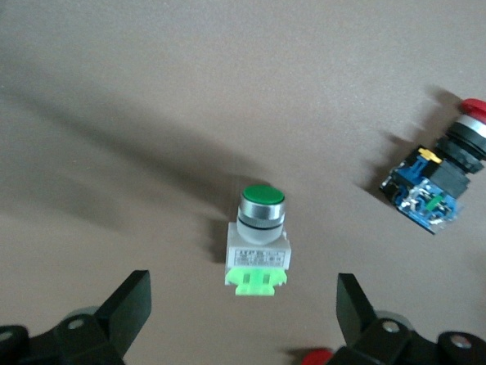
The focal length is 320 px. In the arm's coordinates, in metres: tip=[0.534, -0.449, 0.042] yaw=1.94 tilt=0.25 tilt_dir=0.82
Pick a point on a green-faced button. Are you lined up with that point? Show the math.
Green-faced button: at (258, 238)
Where the gripper would land: (242, 269)
Error right in the picture ≈ 0.010 m
Error up in the picture ≈ 0.019 m
Picture right, in the arm's axes = (cos(yaw), sin(yaw)) = (cos(1.94), sin(1.94)) = (-0.361, 0.933)
Picture up, in the arm's axes = (-sin(yaw), cos(yaw)) = (-0.933, -0.361)
Move = error right × picture right + error up × picture up = 0.010 × (-0.361, 0.933) + 0.019 × (-0.933, -0.361) = (-0.021, 0.002) m
New position = tip + move = (0.534, -0.449) + (-0.021, 0.002) = (0.513, -0.447) m
Distance to move = √((-0.021)² + 0.002²) = 0.021 m
Lined up (within 0.02 m)? 0.021 ≥ 0.02, so no
